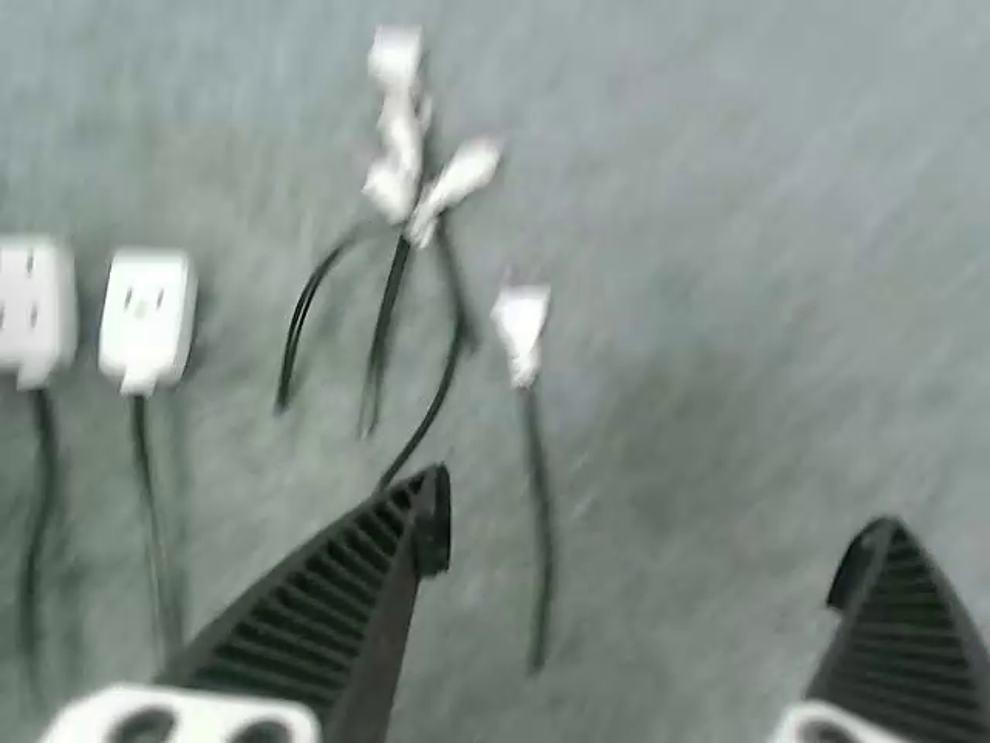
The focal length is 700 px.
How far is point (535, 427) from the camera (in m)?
0.305
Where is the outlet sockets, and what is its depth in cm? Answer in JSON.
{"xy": [149, 319], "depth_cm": 27.3}
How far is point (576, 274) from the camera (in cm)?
33.0
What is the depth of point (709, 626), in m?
0.294
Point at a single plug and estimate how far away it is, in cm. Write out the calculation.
Pixel: (523, 328)
Opposite edges: (510, 372), (524, 285)
Size in the image = sqrt((524 - 510)^2 + (372 - 285)^2) = 88 px
Actual size: about 4.3 cm
Depth = focal length * actual size / size in the image = 700 * 4.3 / 88 = 34.2 cm
